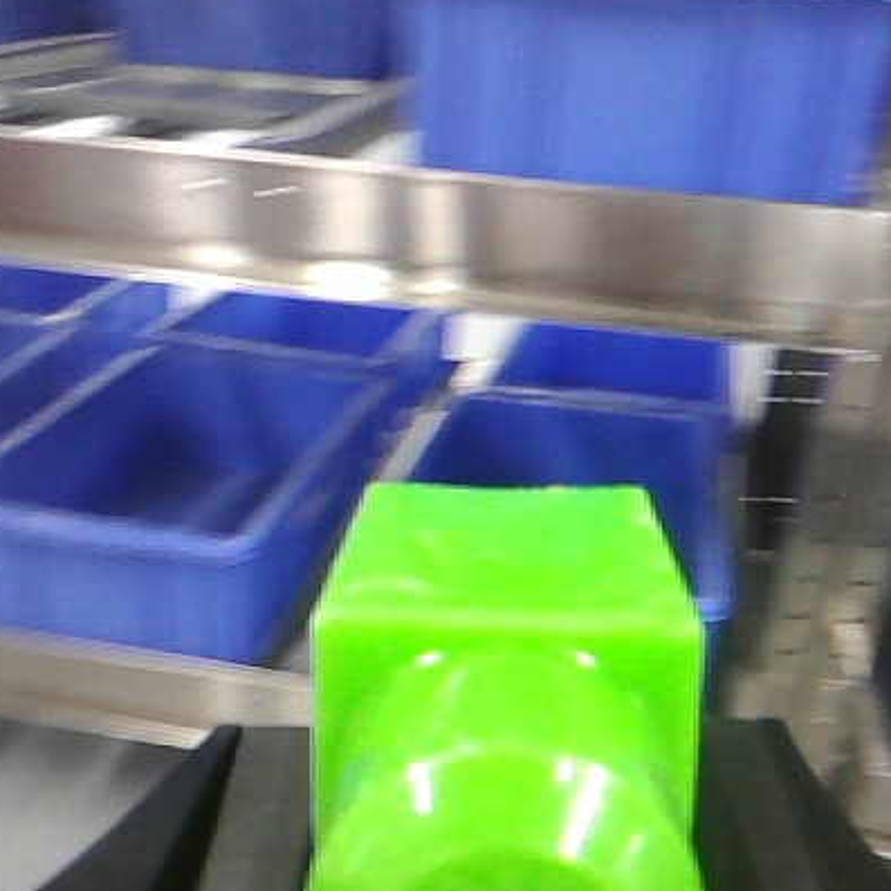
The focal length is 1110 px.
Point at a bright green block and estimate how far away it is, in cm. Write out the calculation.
Pixel: (506, 667)
Edges: (313, 775), (696, 775)
Span in pixels = 696 − 313 = 383 px
Real span ≈ 3.6 cm
Depth = focal length × real span / span in pixels = 1110 × 3.6 / 383 = 10.4 cm
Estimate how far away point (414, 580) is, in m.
0.11
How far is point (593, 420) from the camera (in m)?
1.45
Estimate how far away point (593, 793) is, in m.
0.09
